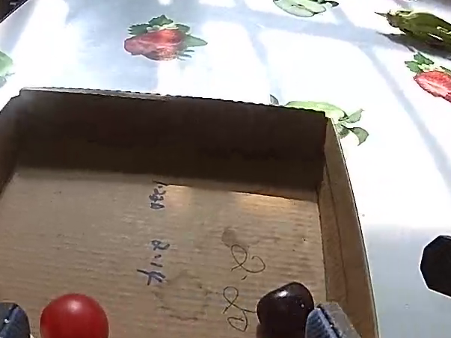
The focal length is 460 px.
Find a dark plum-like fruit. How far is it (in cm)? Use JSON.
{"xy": [284, 307], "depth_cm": 19.2}
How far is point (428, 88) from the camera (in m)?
0.355
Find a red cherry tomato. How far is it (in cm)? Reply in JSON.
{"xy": [72, 321], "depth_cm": 17.9}
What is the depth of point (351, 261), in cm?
20.1
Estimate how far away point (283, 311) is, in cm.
19.2
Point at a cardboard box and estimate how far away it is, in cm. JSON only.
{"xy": [172, 209], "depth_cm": 25.7}
